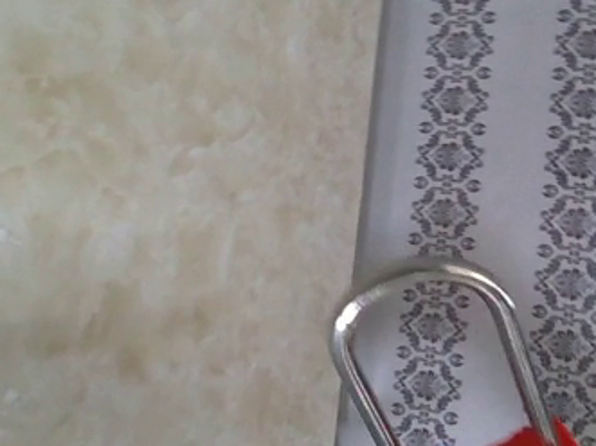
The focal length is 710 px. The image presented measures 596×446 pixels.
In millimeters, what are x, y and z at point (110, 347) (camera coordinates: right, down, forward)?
(-99, 66, 380)

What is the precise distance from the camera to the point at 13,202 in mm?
313

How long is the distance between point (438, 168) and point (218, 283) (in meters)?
0.35

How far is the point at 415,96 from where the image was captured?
0.76 m

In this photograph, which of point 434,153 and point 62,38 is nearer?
point 62,38

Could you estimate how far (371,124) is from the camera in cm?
75.8

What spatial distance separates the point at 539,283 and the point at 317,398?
0.25 meters

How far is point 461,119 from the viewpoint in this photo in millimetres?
737

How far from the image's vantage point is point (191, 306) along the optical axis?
1.464 feet

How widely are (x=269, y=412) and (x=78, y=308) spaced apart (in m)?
0.25

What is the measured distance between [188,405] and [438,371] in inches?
13.59

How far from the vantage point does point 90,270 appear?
36.1 cm

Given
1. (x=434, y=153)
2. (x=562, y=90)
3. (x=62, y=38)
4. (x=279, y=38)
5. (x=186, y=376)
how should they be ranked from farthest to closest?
(x=434, y=153)
(x=562, y=90)
(x=279, y=38)
(x=186, y=376)
(x=62, y=38)

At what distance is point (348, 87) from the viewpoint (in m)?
0.66

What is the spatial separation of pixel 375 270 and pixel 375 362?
0.10 m

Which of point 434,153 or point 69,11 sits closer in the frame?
point 69,11

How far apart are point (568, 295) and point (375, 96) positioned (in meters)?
0.29

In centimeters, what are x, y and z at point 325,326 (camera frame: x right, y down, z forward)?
(2.5, 9.5, 65.1)

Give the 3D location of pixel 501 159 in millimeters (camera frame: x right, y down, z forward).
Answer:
(209, -65, 716)

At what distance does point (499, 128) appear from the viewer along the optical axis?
720 millimetres

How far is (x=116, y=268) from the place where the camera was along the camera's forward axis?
37.9 centimetres

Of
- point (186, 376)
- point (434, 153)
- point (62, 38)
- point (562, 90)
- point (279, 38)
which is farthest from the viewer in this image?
point (434, 153)

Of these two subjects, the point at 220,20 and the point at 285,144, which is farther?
the point at 285,144
